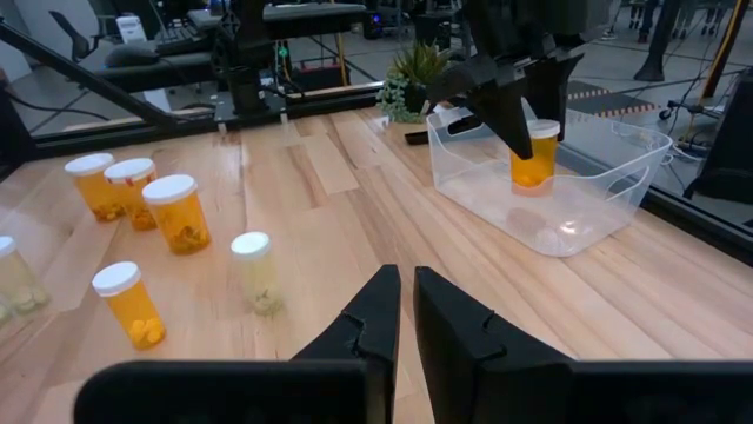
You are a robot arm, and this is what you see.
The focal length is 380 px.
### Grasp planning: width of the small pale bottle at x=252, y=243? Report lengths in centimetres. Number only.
2.6

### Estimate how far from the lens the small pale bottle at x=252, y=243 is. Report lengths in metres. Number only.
0.276

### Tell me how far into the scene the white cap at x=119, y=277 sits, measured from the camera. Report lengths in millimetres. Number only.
250

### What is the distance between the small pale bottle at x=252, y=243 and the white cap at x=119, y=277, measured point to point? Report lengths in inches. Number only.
3.4

